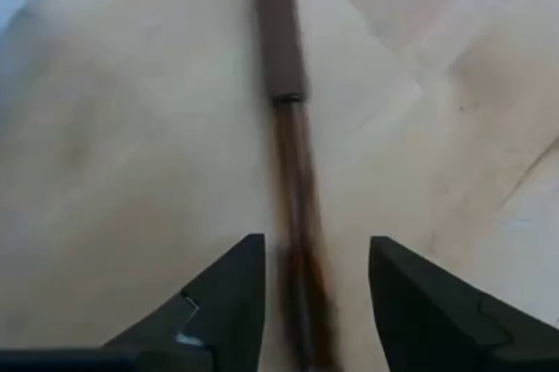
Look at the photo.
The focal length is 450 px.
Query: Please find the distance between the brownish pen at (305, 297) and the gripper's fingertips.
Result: about 1.4 cm
